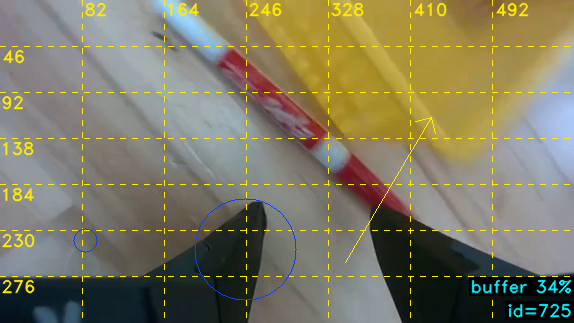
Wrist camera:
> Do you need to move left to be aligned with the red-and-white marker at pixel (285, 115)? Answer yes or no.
yes
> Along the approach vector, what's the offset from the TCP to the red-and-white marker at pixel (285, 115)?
Close to 1.2 centimeters.
